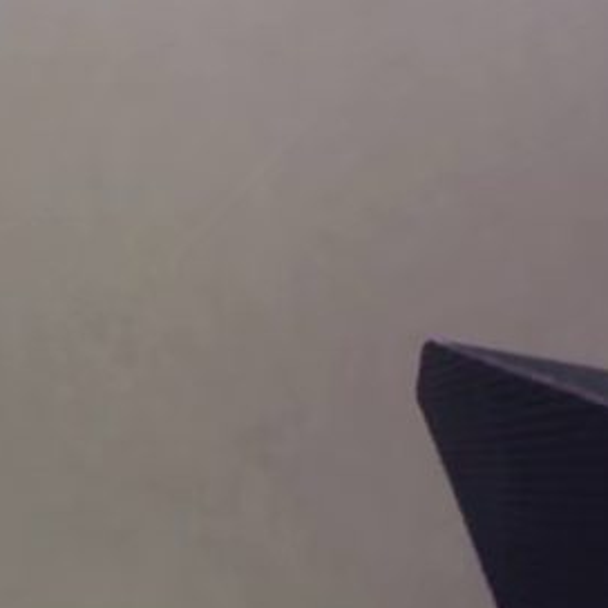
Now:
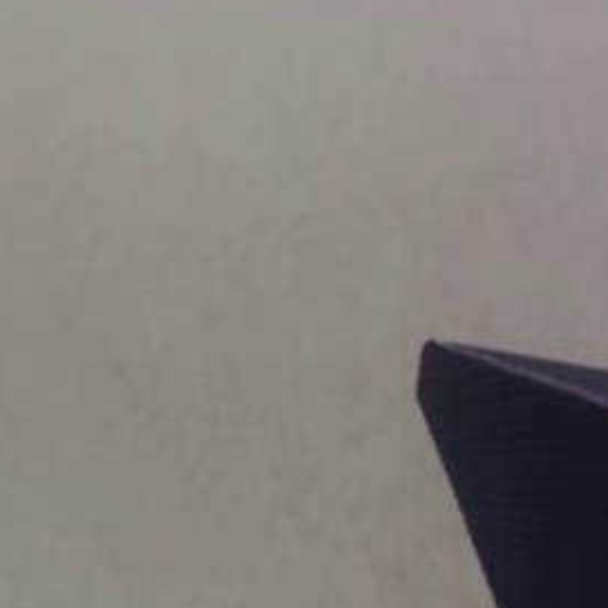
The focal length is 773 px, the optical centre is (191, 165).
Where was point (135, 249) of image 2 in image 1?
out of view
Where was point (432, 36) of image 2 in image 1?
[187, 305]
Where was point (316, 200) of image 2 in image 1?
[88, 486]
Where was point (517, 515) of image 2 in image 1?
on the gripper
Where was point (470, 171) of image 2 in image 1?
[233, 432]
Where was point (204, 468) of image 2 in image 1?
out of view
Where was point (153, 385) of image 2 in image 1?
out of view
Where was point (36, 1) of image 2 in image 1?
out of view
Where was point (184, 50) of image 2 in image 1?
out of view
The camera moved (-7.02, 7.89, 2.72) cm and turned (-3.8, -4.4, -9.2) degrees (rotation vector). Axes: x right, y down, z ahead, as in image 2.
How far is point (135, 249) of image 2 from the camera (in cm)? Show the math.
In image 1: out of view, so can't triangulate
Depth by eye: about 22.2 cm
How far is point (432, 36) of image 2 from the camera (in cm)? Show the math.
In image 1: (187, 305)
Lens distortion: too large to triangulate
Depth by eye: about 25.7 cm
